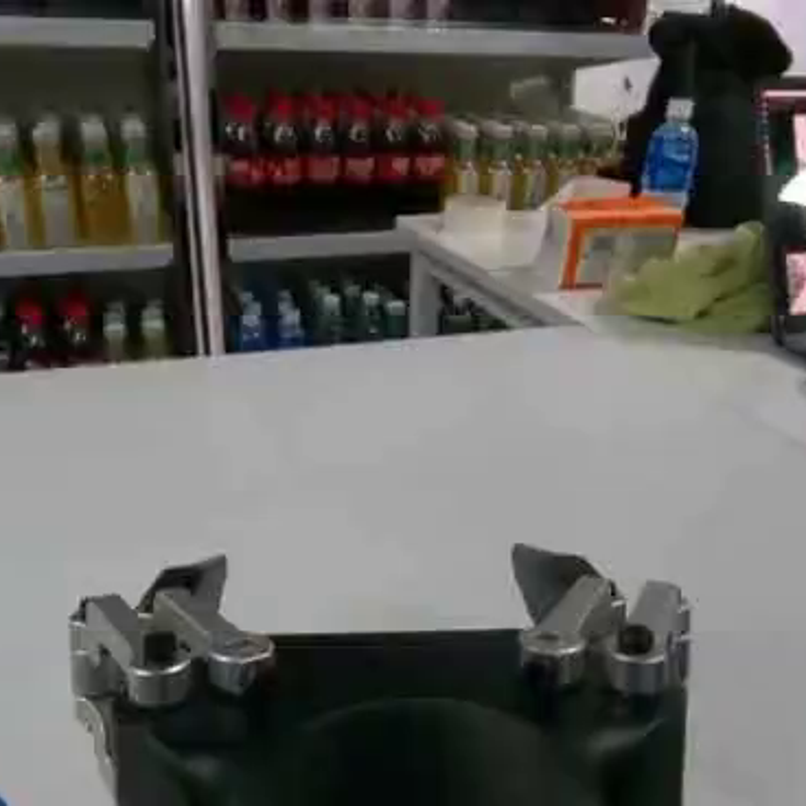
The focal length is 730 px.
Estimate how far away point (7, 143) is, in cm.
119.4
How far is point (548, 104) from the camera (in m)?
1.756
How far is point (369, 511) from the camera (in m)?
0.423
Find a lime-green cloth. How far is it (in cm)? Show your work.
Pixel: (701, 290)
Endpoints: (679, 253), (708, 331)
Span in pixels = √((708 - 679)² + (331 - 253)²) = 83 px
Real span ≈ 8.8 cm
Distance from the camera = focal length × real span / span in pixels = 730 × 8.8 / 83 = 77.4 cm
